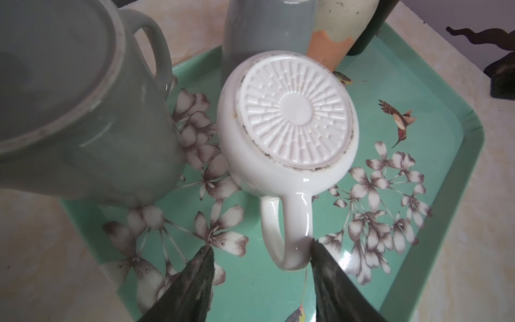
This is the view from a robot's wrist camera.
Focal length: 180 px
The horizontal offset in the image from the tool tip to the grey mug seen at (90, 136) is 5.9 cm left.
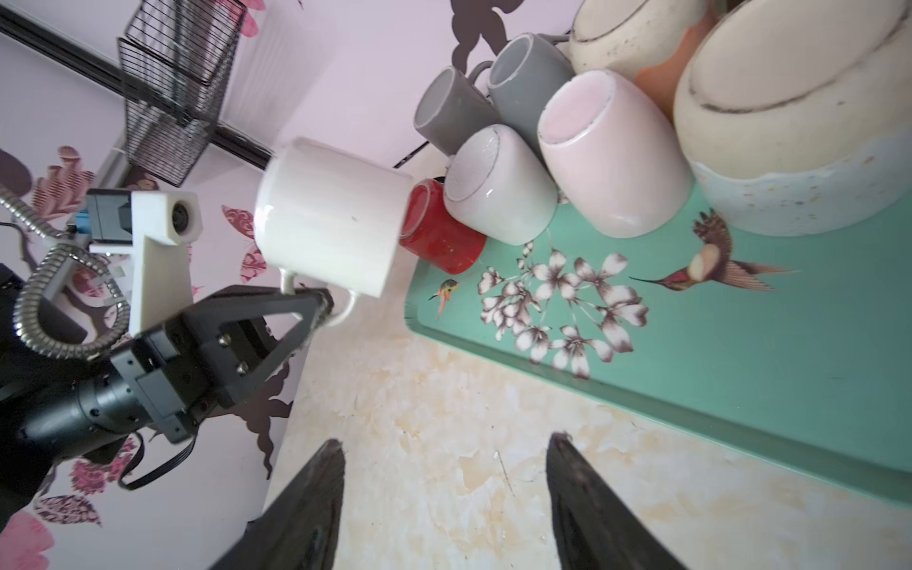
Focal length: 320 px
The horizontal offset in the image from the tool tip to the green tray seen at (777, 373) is 18.1 cm right.
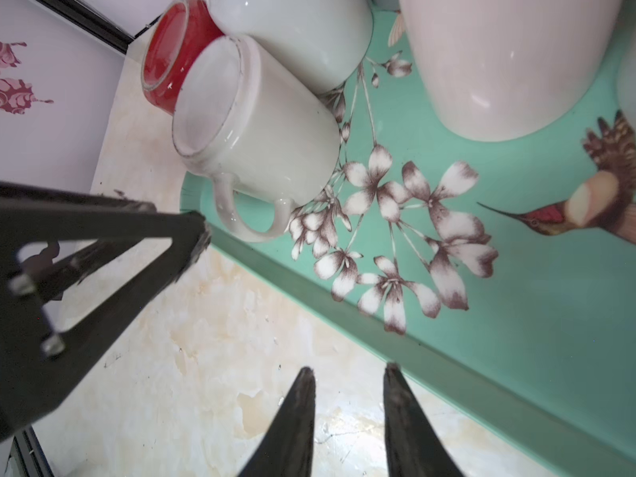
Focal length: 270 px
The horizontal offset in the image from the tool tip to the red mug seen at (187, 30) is 11.0 cm left.
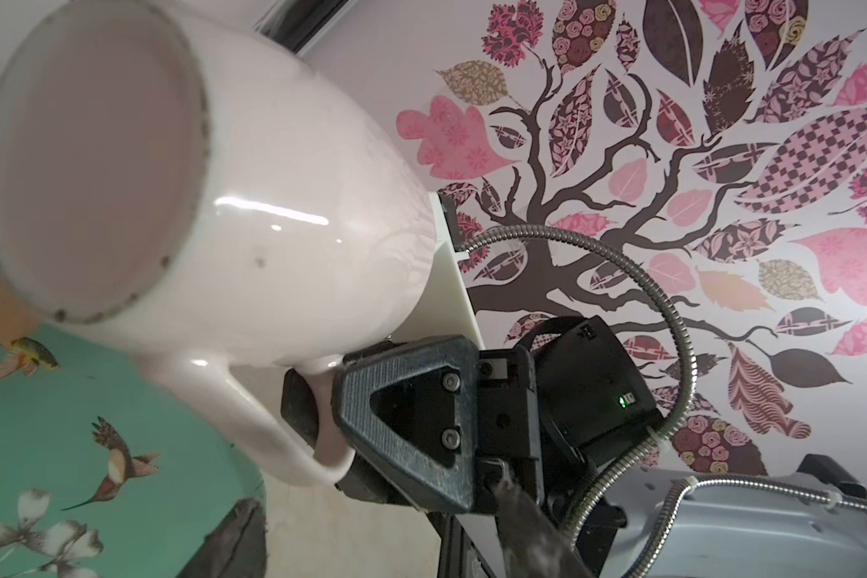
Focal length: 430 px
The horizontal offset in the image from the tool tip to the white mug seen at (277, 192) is 1.8 cm left.
